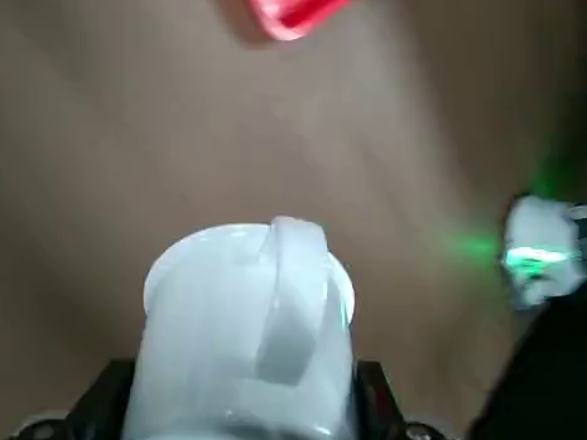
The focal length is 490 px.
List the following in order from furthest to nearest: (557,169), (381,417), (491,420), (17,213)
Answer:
(557,169) > (491,420) > (17,213) > (381,417)

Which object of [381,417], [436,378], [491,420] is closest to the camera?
[381,417]

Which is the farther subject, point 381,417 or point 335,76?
point 335,76

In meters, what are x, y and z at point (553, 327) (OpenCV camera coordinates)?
(0.471, 0.195, 0.902)

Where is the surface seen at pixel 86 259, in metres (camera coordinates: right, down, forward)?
(-0.188, 0.036, 0.436)

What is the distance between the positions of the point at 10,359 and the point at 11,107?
0.211 m

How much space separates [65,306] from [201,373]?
1.198 feet

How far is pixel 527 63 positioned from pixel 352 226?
53.8cm

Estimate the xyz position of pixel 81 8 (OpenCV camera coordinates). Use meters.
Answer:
(-0.186, -0.186, 0.418)

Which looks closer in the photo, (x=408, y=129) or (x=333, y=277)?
(x=333, y=277)

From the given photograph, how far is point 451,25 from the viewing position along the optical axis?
0.772 metres

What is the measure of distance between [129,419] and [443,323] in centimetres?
75.4

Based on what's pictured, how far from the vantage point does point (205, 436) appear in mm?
107

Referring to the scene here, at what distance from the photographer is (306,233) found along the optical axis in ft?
0.423

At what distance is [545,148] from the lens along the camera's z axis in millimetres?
996

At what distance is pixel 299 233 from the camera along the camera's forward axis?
0.128 meters

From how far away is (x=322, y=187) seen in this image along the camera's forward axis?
2.033ft

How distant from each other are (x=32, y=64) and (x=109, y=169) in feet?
0.351

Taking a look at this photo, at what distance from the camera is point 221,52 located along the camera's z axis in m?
0.513

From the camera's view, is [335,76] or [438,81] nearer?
[335,76]

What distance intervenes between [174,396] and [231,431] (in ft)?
0.051

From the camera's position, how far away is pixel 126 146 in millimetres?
453

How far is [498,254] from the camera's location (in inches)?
35.70
